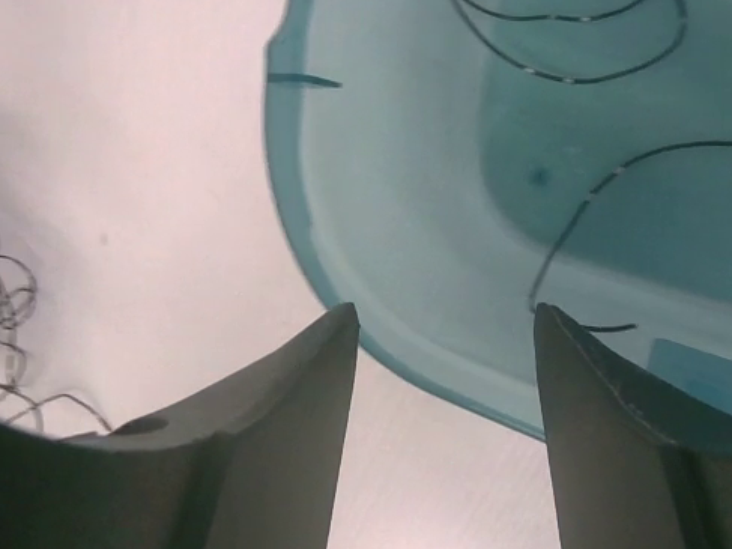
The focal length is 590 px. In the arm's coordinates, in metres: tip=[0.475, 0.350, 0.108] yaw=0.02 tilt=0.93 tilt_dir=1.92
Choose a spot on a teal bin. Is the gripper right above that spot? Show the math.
Teal bin: at (630, 109)
Going straight down, the gripper lands at: (536, 298)
Offset right in the image ≈ 0.036 m
Offset up in the image ≈ 0.069 m
Image right, in the arm's axes = (cos(yaw), sin(yaw)) = (cos(0.02), sin(0.02)) = (1.000, 0.020)
Image up, in the arm's axes = (-sin(yaw), cos(yaw)) = (-0.020, 1.000)
Move = offset right × image right + offset up × image up = 0.036 × (1.000, 0.020) + 0.069 × (-0.020, 1.000) = (0.035, 0.070) m
Goal = tip + move = (0.475, 0.350) + (0.035, 0.070) = (0.510, 0.420) m
Length of the move = √(0.035² + 0.070²) = 0.078 m
Lined up (within 0.02 m)? 0.078 ≥ 0.02, so no
